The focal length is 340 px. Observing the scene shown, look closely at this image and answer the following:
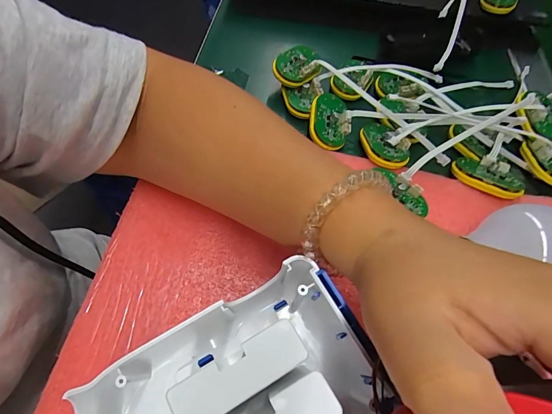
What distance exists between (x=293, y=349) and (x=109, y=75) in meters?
0.176

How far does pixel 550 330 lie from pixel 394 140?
214 mm

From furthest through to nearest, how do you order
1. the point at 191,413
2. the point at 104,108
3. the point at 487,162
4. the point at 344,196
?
the point at 487,162 → the point at 104,108 → the point at 344,196 → the point at 191,413

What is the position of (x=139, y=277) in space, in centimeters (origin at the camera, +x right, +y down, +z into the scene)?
(-8.9, 4.6, 21.6)

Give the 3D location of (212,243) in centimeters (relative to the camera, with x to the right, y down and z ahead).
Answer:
(-4.5, 2.6, 23.5)

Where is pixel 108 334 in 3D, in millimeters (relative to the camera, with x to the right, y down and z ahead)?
(-101, 77, 198)

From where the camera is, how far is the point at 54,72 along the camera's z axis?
0.172m

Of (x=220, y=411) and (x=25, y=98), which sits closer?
(x=220, y=411)

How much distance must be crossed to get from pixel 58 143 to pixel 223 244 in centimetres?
11.8

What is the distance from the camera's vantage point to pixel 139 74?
0.657ft

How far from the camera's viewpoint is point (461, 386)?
0.260 feet

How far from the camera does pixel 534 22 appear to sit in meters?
0.388

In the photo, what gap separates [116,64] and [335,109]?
7.12 inches

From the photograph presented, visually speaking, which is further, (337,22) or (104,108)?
(337,22)

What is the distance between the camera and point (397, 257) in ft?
0.434

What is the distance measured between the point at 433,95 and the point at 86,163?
0.289m

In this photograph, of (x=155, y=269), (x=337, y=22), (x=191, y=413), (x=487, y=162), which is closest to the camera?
(x=191, y=413)

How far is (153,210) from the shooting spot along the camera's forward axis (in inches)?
9.62

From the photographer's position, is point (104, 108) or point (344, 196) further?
point (104, 108)

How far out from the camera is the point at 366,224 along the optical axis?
0.148 meters

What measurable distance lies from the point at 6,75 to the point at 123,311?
0.468ft

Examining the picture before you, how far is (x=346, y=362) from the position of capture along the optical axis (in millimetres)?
181

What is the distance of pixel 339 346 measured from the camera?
0.599 feet
